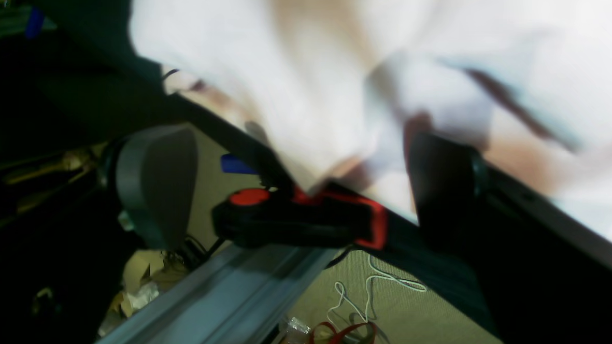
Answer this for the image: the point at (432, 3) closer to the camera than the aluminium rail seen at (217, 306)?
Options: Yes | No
Yes
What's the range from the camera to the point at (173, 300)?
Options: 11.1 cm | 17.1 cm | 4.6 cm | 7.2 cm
17.1 cm
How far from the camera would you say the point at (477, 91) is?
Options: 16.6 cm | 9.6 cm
9.6 cm
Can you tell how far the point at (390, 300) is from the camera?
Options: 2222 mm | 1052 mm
1052 mm
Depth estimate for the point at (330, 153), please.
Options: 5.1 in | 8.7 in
5.1 in
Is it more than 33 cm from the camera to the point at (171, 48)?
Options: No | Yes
No
